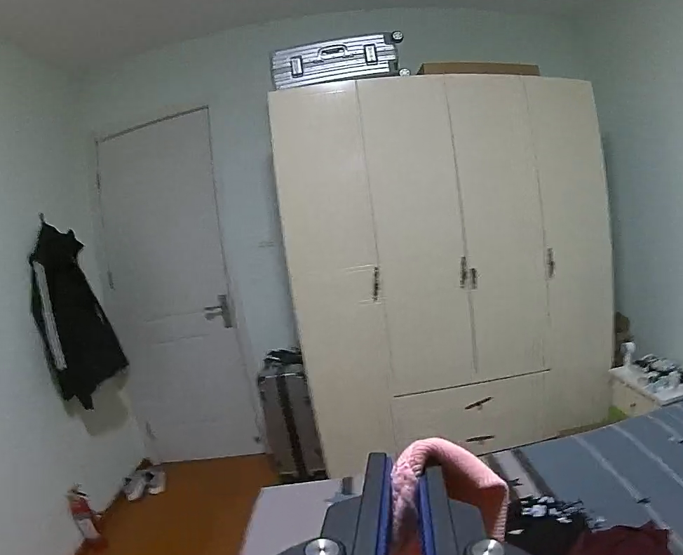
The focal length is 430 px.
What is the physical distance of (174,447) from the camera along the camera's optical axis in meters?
2.533

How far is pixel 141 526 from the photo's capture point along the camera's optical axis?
1.853m

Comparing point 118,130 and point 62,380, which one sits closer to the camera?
point 62,380

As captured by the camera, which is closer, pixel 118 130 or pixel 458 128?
pixel 458 128

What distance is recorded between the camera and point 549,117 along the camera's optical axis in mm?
1799

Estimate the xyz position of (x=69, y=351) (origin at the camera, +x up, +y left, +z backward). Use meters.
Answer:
(-0.299, 1.375, -1.817)

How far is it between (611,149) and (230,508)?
303.8 centimetres

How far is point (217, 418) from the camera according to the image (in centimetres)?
250.6

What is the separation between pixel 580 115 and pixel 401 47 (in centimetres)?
111.3

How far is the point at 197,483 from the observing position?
2.260 meters

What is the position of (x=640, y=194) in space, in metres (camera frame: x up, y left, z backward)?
(0.548, -1.639, -1.966)

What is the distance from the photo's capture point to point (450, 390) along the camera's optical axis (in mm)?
1916

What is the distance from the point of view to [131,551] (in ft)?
5.376

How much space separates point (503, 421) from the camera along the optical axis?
1928mm

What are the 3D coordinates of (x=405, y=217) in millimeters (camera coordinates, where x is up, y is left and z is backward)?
(262, -272, -1846)

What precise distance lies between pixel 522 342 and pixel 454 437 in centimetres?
57.7

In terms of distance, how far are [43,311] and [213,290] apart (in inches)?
39.96

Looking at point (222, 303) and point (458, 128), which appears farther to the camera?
point (222, 303)

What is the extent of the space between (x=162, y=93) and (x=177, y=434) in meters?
2.139

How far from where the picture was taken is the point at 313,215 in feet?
6.056

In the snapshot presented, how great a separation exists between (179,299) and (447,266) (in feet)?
5.086
